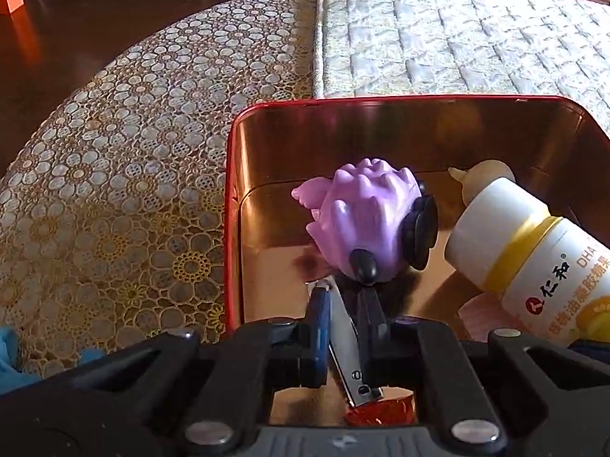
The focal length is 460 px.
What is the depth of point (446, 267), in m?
0.21
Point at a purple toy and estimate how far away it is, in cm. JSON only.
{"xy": [372, 225], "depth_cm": 17.2}
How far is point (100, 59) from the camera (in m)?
1.22
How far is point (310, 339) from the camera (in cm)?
10.8
